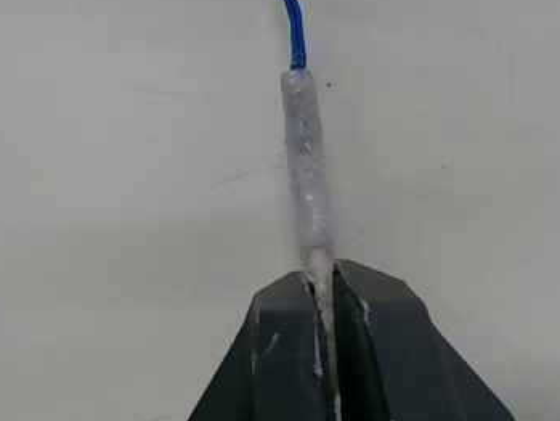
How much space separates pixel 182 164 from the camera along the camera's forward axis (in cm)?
11.9

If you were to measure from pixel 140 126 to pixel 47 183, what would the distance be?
21mm

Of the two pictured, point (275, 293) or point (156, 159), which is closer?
point (275, 293)

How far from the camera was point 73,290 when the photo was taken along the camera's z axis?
111mm

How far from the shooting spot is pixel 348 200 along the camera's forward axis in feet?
0.38

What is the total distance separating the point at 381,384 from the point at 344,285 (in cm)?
2.1

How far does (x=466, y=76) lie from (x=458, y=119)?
0.033ft

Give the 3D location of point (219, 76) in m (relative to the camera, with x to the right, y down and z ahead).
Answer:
(-0.012, -0.026, 0.126)

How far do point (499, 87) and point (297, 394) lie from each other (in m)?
0.09

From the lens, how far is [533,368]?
0.346 ft

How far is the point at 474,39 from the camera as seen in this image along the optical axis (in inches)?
5.10

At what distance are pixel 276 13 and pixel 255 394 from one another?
0.290 ft

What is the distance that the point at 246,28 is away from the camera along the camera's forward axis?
0.426ft

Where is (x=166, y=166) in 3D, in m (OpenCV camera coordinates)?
(-0.021, -0.008, 0.119)

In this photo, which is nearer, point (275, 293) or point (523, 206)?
point (275, 293)

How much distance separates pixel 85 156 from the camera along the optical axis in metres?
0.12

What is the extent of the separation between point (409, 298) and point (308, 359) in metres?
0.02

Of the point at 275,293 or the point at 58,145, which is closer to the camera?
the point at 275,293

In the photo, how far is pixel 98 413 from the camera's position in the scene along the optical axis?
103 mm

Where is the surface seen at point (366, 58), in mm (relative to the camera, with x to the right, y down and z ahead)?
(17, -30, 126)

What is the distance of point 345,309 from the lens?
82 millimetres
